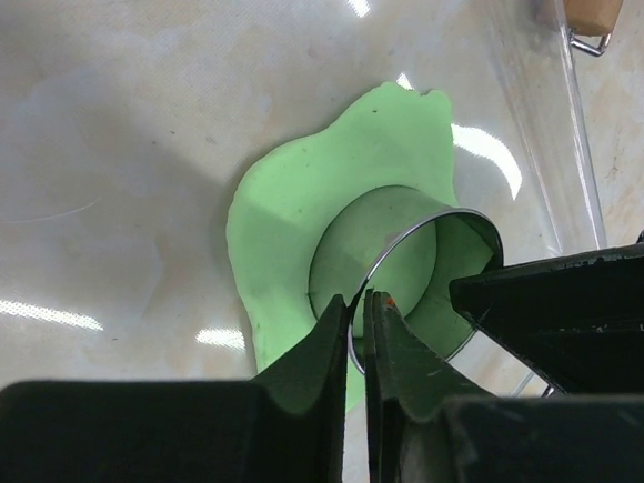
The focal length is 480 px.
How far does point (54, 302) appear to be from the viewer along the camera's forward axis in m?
0.139

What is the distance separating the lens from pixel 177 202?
146 millimetres

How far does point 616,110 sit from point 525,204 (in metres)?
0.084

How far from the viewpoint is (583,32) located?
0.193 meters

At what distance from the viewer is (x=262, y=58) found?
0.144m

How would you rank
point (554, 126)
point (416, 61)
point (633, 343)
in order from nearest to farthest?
point (633, 343) < point (416, 61) < point (554, 126)

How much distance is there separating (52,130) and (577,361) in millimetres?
167

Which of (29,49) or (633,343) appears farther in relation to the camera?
(633,343)

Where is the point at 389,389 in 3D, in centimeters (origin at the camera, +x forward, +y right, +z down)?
(7.4, 1.1, 2.3)

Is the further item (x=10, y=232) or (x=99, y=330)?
(x=99, y=330)

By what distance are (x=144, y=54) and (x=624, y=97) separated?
0.841ft

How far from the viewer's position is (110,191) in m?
0.136

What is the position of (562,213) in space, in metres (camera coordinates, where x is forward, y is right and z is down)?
(0.266, 0.139, -0.016)

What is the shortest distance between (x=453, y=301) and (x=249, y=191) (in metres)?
0.088

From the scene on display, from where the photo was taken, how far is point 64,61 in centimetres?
12.0

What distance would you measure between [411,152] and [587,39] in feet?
0.385

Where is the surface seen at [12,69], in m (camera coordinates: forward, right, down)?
(0.115, -0.070, -0.039)

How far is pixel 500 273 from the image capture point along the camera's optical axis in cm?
16.7

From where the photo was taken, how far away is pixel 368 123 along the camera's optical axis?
167mm

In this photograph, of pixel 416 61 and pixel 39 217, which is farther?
pixel 416 61

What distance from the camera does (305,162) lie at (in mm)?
160

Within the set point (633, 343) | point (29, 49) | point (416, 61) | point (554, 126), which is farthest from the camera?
point (554, 126)

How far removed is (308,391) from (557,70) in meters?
0.211
